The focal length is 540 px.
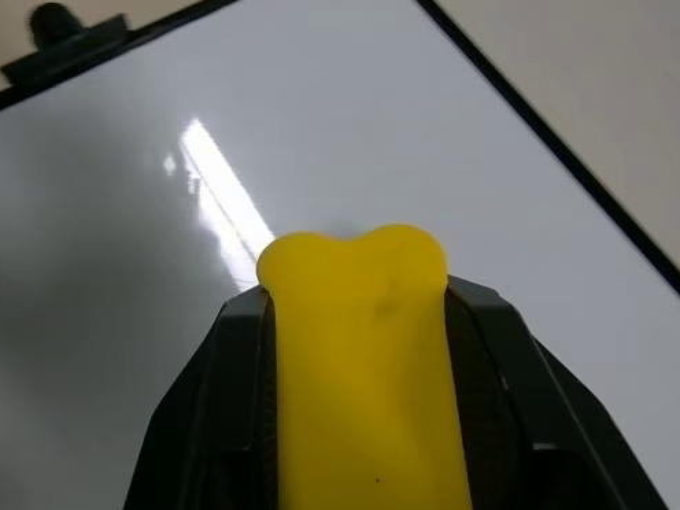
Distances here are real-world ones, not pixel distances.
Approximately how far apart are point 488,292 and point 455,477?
0.103ft

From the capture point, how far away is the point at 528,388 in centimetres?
6.9

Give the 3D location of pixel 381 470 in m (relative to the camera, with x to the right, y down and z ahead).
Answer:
(0.006, 0.033, 0.083)

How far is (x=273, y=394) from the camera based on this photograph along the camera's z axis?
0.08m

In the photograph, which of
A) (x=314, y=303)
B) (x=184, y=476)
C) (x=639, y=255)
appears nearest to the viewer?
(x=184, y=476)

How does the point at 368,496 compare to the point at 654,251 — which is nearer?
the point at 368,496

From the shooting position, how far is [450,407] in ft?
0.29

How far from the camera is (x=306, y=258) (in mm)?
101

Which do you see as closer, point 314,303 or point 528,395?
point 528,395

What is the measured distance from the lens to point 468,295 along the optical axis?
9.3 centimetres

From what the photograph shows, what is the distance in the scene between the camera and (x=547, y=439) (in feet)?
0.21

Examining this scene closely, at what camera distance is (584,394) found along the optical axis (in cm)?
7.1

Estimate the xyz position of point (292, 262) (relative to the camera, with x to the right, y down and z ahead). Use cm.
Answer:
(-0.9, 0.1, 10.0)

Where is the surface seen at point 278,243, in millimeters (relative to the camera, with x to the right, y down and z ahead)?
(-12, -2, 103)

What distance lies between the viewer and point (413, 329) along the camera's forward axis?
9.5cm

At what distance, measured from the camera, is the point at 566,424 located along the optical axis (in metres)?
0.07

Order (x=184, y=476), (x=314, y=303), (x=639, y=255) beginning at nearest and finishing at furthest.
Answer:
(x=184, y=476), (x=314, y=303), (x=639, y=255)

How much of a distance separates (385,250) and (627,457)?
51 mm

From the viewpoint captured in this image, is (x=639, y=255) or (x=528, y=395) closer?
(x=528, y=395)

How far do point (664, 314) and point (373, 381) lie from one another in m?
0.08

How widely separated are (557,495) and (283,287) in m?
0.05

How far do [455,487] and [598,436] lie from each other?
0.02 meters

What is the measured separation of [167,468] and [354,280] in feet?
0.16
